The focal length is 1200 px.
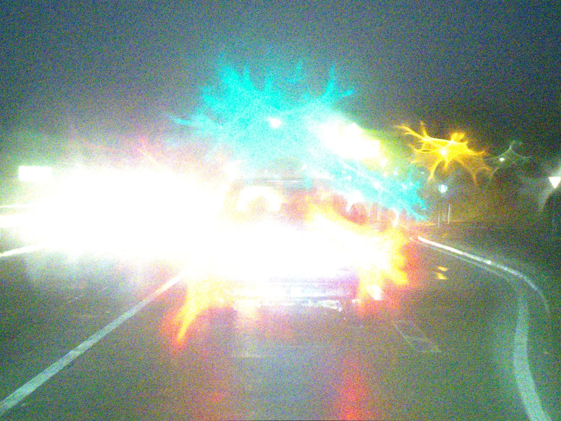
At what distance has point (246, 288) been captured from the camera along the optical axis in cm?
1260

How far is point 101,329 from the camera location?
13602 mm

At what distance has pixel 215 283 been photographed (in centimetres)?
1261

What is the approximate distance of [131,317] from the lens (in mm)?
14971

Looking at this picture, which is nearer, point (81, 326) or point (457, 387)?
point (457, 387)

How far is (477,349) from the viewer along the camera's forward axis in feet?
38.6

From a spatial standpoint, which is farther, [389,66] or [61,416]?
[389,66]

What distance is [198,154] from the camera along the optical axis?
12.6 metres

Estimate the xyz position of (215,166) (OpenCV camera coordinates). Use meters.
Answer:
(-0.69, -0.45, 12.59)

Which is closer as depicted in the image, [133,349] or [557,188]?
[133,349]

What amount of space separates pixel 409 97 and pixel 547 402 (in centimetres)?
5404

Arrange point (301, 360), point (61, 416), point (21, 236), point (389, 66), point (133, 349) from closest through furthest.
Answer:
point (61, 416), point (301, 360), point (133, 349), point (21, 236), point (389, 66)

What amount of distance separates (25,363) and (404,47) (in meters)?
52.9

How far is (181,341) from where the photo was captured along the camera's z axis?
41.0ft

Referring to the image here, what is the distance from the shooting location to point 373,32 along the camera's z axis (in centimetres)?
6230

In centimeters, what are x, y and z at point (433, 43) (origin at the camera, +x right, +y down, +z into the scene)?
(792, -858, 6195)

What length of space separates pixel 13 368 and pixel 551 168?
4494 cm

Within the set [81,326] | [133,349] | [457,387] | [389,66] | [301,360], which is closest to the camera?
[457,387]

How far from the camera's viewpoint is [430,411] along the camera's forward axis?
855cm

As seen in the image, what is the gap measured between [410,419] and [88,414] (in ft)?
7.39

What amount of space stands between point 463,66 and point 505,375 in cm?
5272

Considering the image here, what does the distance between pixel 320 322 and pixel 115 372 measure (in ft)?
9.73

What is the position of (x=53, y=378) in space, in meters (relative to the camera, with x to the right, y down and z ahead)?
(-1.87, 1.38, 9.93)
